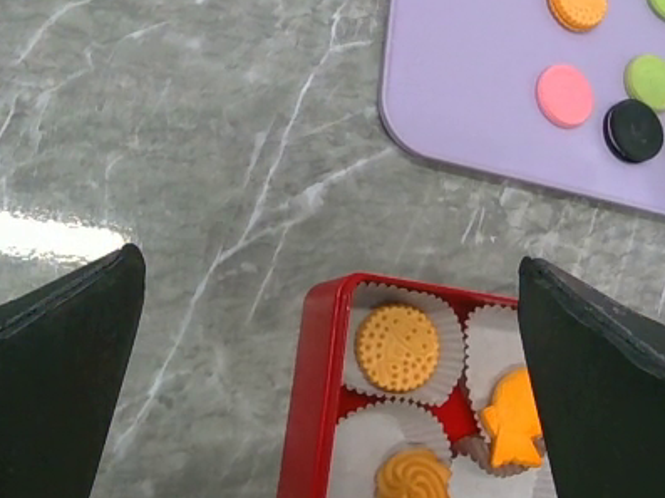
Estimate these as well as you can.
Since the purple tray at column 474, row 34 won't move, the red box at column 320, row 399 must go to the right in the image to meet it.
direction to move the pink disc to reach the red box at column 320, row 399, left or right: left
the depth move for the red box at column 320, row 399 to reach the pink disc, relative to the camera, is farther
